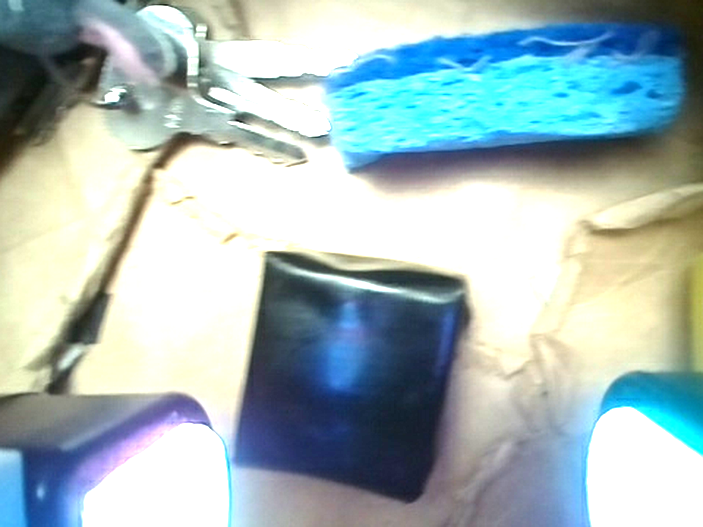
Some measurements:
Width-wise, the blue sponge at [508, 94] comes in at 2.1 cm.
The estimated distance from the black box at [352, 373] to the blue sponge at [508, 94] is 6.0 cm.
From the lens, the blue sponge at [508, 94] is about 8.8 cm away.
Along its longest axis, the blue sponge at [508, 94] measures 6.7 cm.
